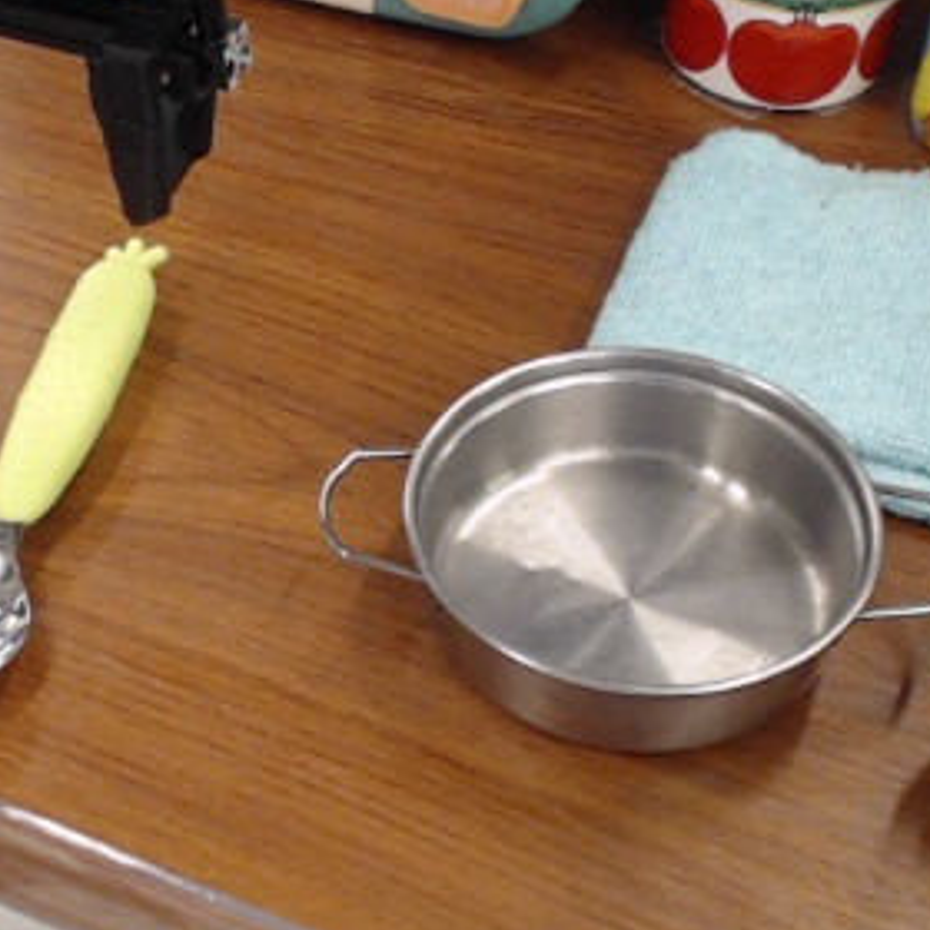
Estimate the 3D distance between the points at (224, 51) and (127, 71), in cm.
1.9
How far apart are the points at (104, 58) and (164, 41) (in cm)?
1.3
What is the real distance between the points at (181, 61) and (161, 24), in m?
0.01
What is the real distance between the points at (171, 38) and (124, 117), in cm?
2.0
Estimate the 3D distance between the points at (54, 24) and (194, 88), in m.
0.03
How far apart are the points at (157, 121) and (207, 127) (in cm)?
3.4
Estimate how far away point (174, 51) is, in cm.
39.0
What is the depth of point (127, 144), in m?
0.41
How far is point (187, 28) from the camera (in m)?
0.39
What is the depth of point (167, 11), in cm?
38.5
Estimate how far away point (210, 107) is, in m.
0.42
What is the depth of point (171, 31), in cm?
38.6
